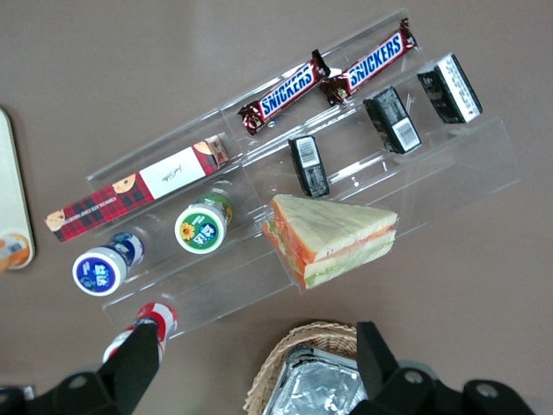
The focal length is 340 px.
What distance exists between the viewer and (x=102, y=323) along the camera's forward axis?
596 mm

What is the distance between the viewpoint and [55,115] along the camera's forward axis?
0.516m

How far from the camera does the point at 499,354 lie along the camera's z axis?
1.950ft

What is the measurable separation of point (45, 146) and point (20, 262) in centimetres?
19.5

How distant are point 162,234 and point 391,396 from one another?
1.646ft

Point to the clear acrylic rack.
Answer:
(454, 182)

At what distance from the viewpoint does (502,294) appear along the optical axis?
1.861ft

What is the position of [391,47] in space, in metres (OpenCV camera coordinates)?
(0.150, -0.210, 0.438)

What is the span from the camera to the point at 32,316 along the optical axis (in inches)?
23.44

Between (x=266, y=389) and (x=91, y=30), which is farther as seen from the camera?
(x=266, y=389)

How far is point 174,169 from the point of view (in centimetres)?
42.0

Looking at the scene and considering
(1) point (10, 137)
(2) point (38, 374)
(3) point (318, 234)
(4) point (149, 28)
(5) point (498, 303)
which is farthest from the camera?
(2) point (38, 374)

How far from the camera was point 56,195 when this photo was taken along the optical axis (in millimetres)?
545

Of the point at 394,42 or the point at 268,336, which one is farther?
the point at 268,336

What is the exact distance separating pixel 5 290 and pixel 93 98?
1.212 ft

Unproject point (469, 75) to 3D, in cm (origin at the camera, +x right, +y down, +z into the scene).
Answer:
(28.4, -19.4, 48.9)

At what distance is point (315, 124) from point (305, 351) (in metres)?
0.349

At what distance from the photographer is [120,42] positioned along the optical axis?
19.32 inches
